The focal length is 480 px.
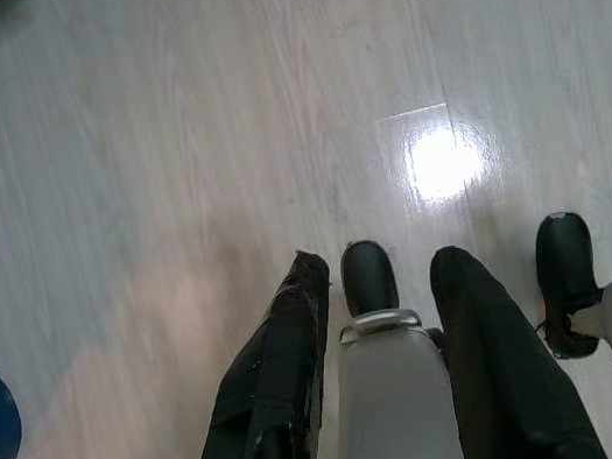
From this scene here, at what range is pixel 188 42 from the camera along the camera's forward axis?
649mm

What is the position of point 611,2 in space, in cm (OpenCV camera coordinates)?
(39.5, -29.4, 58.3)

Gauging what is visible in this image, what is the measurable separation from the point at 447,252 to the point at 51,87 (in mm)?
720

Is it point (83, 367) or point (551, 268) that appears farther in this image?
point (83, 367)

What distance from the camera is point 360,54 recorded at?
0.62 metres

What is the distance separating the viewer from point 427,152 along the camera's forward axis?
625 millimetres

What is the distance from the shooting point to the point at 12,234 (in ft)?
2.27

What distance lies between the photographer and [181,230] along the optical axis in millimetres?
671

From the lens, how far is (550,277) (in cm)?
60.4

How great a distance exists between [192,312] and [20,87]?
0.40m

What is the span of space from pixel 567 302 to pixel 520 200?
5.64 inches

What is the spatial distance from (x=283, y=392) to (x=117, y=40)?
27.78 inches

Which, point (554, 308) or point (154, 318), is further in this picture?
point (154, 318)

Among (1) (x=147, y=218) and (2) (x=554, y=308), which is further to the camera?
(1) (x=147, y=218)

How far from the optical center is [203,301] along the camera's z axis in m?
0.68

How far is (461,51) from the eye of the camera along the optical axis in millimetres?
608

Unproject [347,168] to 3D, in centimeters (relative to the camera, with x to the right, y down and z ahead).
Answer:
(5.6, -8.2, 63.5)

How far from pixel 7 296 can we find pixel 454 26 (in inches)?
28.58

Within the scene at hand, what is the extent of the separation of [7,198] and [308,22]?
1.608ft

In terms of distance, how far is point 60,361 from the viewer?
69.6cm

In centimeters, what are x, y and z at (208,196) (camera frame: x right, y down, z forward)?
(-13.6, -4.6, 66.3)
